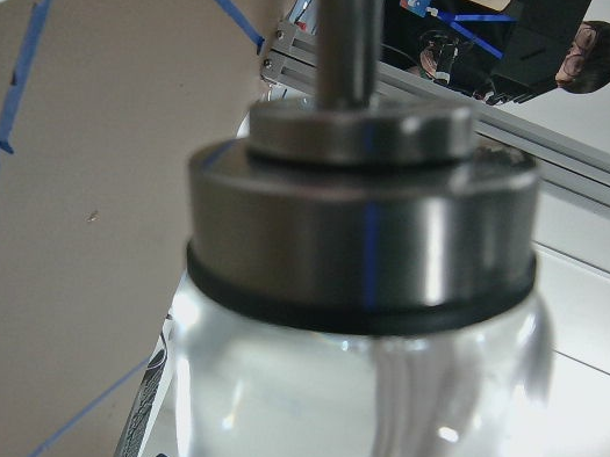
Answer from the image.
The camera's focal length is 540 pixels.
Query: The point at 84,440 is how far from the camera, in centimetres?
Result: 55.9 cm.
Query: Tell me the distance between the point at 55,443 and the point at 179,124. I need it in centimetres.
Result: 30.9 cm.
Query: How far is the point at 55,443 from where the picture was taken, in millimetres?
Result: 479 mm.
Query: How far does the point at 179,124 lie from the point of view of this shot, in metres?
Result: 0.446 m.
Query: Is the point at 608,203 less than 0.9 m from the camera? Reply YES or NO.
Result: YES.
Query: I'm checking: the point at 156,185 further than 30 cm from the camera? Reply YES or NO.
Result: YES.
